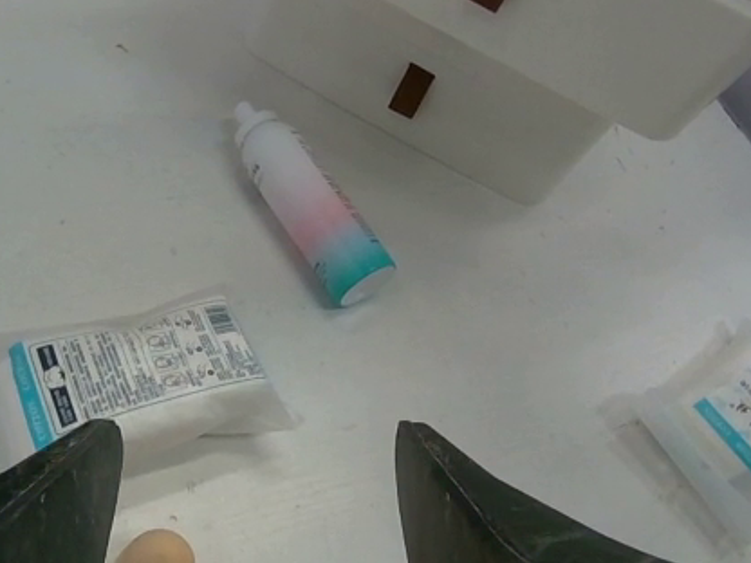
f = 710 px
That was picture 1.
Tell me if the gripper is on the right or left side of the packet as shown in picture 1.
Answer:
Right
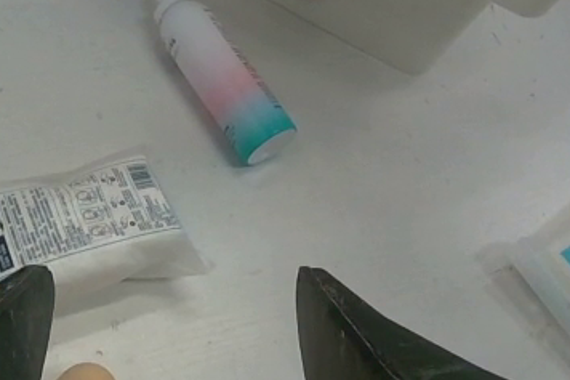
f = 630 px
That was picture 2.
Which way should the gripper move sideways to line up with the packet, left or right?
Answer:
Left
